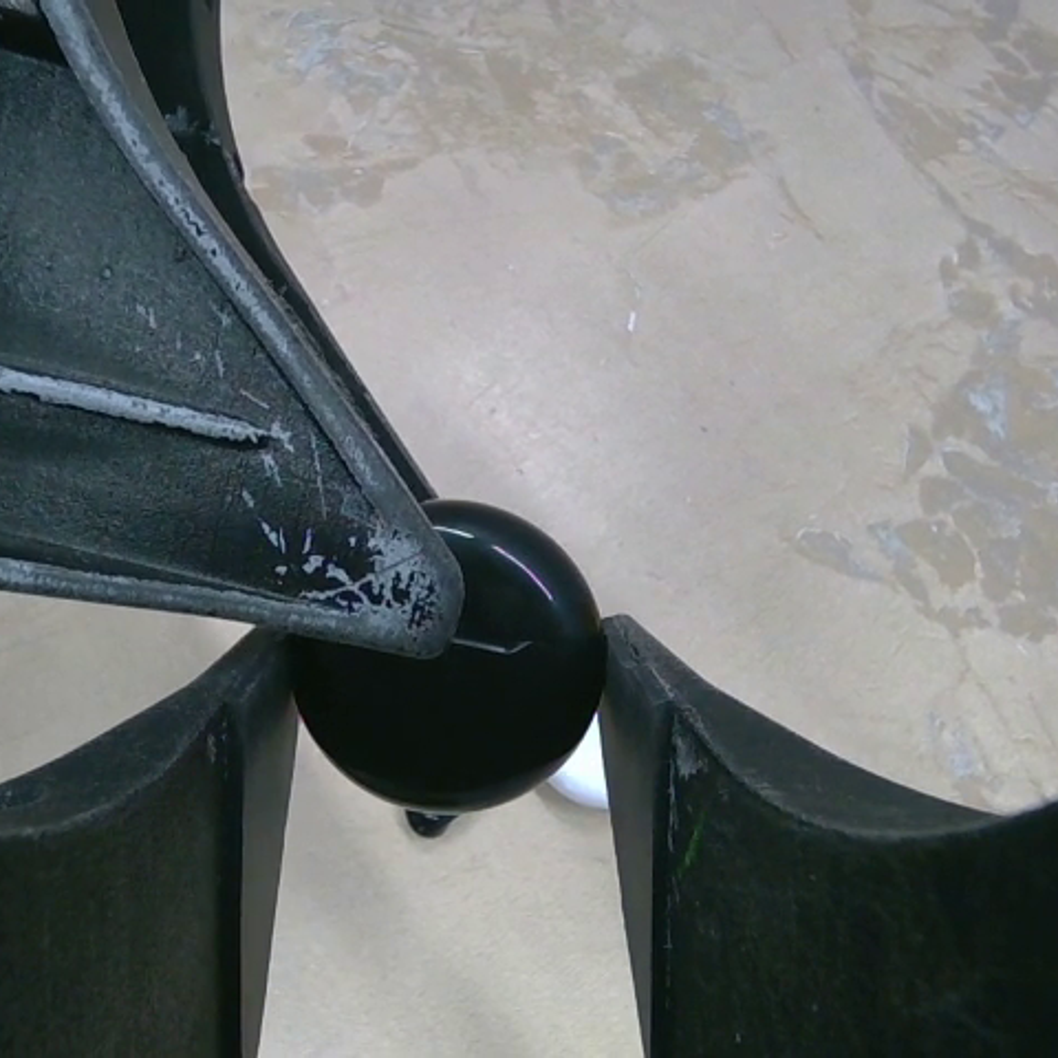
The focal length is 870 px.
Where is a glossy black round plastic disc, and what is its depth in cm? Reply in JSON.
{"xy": [455, 732], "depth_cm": 12.8}
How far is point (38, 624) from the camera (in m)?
0.31
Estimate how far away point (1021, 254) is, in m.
0.35
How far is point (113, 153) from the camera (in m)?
0.10
